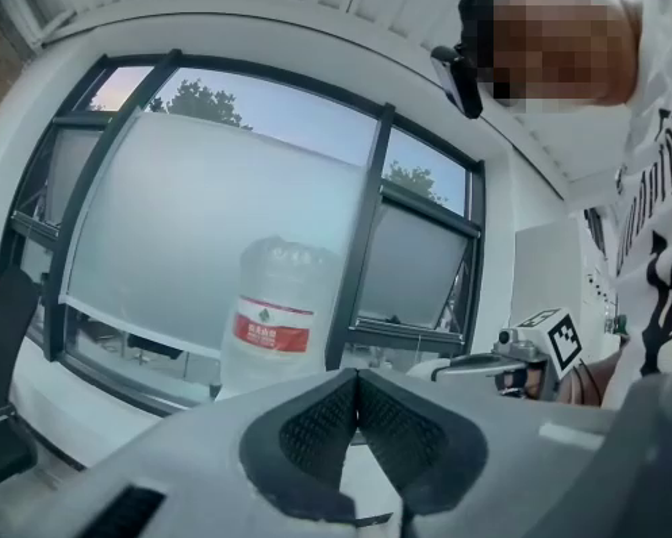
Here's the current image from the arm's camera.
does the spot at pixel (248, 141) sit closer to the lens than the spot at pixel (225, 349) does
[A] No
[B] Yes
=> [A]
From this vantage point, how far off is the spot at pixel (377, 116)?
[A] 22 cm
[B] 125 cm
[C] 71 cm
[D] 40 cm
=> [B]
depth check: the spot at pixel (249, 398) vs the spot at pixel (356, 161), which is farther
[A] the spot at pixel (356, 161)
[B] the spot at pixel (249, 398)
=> [A]
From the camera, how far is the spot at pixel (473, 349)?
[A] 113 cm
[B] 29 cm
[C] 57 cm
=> [A]
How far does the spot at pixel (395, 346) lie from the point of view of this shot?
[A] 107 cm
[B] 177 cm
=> [A]
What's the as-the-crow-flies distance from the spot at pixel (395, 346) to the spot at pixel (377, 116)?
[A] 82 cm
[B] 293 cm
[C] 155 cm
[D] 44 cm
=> [C]
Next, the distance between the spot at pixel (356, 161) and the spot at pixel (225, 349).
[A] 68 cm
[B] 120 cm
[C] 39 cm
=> [B]
